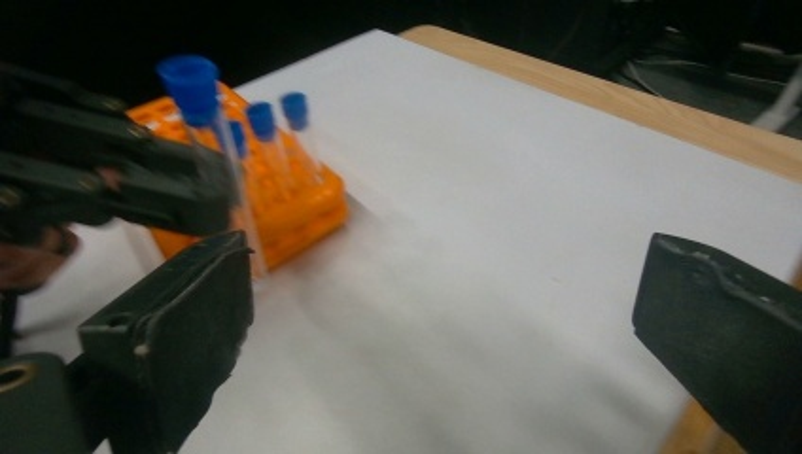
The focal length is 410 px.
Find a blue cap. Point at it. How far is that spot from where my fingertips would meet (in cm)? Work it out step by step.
Where the fingertips would meet: at (432, 250), depth ≈ 11.2 cm
Blue cap: at (188, 70), depth ≈ 13.3 cm
Ahead = object depth - fingertip depth = 13.3 - 11.2 = 2.1 cm
Right of the fingertips ≈ -7.8 cm
Down from the fingertips ≈ -5.7 cm
Total distance = √(ahead² + right² + down²) = √(2.1² + (-7.8)² + (-5.7)²) = 9.9 cm
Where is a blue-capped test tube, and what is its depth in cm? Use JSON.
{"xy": [294, 99], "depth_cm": 24.8}
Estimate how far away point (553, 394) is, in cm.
22.1
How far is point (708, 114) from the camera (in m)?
0.418
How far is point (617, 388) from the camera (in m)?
0.220
